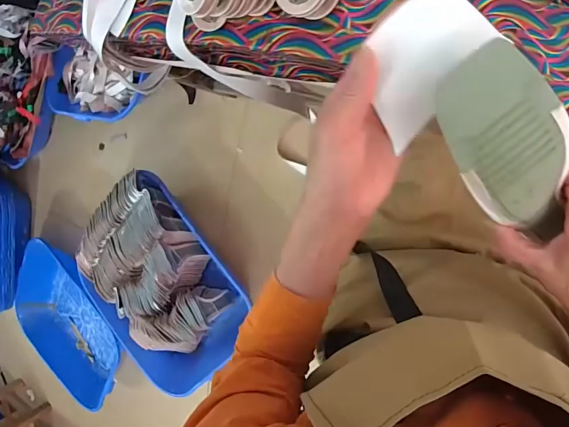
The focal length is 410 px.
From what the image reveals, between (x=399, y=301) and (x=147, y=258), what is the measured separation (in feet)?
2.823

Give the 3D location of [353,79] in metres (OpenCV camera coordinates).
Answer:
(0.043, -0.089, 0.260)

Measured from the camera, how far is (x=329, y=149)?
0.276 meters

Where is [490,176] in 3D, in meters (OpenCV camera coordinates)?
(0.130, -0.023, 0.238)

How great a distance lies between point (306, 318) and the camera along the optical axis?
361mm

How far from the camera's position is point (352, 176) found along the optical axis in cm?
28.7

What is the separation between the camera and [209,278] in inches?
48.50

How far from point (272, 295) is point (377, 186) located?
0.140 m

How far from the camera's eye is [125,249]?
115.4 cm

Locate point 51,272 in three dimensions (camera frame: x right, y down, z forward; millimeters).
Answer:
(-1062, 267, 1623)

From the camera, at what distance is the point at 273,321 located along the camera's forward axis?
36.5 centimetres

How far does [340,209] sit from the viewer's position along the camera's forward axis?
0.296 meters

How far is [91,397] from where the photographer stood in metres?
1.643

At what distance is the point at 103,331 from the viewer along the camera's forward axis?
1.554 metres
